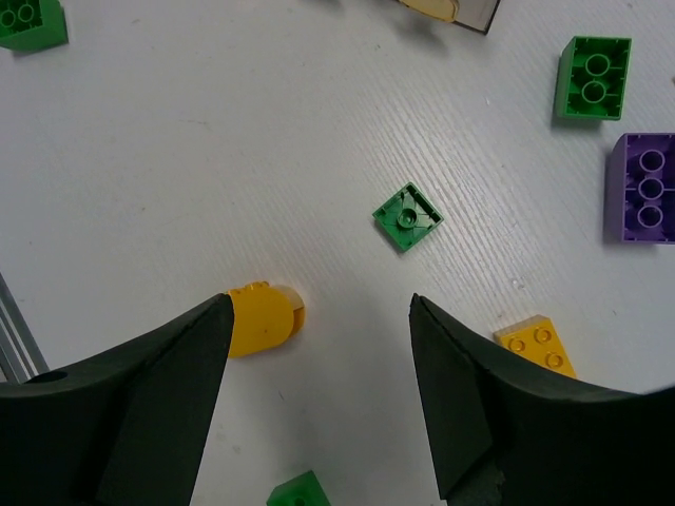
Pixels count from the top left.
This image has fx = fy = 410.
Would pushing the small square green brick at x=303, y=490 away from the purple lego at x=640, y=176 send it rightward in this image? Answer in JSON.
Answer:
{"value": "no"}
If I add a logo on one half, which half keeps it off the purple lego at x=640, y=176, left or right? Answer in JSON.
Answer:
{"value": "left"}
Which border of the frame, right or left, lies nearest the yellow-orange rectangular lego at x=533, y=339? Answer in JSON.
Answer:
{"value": "right"}
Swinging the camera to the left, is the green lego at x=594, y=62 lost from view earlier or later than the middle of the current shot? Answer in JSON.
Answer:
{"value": "earlier"}
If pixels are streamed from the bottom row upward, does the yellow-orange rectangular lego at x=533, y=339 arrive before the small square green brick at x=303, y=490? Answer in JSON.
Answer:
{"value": "no"}
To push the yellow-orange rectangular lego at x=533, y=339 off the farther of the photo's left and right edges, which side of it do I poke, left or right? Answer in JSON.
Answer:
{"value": "right"}
